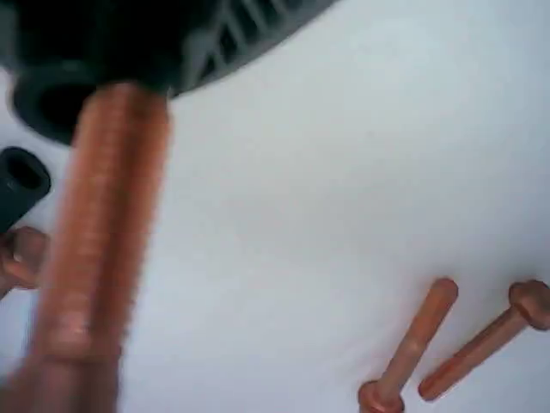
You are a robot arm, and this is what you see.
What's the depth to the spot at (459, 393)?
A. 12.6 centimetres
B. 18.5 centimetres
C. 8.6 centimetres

B

